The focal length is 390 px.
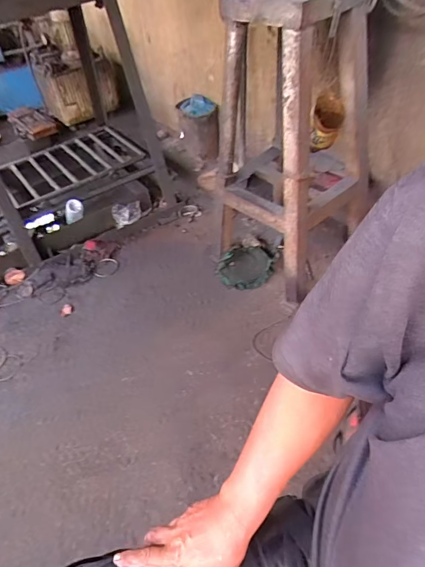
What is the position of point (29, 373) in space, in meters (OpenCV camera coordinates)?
(-0.591, 0.292, 1.243)

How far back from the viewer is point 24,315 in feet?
4.675

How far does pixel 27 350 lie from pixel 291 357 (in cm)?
119.4

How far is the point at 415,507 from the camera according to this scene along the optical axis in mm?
226

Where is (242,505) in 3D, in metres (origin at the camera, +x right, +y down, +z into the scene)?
(0.032, 0.241, 0.411)

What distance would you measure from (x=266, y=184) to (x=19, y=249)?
1108 millimetres

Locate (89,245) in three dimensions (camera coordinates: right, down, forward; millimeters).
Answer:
(-505, -150, 1616)

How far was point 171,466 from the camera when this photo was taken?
978mm

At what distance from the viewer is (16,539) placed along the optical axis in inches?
34.86

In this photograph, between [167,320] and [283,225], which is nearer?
[283,225]

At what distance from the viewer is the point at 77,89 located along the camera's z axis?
7.702 feet

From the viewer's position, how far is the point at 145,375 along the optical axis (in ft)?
3.884

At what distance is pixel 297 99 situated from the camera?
3.287 feet

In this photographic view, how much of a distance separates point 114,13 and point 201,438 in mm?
1527

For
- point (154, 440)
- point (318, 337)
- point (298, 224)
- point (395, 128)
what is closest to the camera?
point (318, 337)

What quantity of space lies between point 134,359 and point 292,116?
0.818m

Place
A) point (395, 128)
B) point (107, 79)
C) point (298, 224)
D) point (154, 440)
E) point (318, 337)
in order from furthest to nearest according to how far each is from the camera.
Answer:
point (107, 79)
point (395, 128)
point (298, 224)
point (154, 440)
point (318, 337)

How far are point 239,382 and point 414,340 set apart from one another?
3.120 ft

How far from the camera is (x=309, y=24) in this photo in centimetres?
91.6

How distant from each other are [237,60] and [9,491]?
1.292 m

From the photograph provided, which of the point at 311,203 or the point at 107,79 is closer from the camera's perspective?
the point at 311,203

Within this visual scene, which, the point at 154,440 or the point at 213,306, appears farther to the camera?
the point at 213,306

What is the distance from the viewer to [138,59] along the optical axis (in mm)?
2274
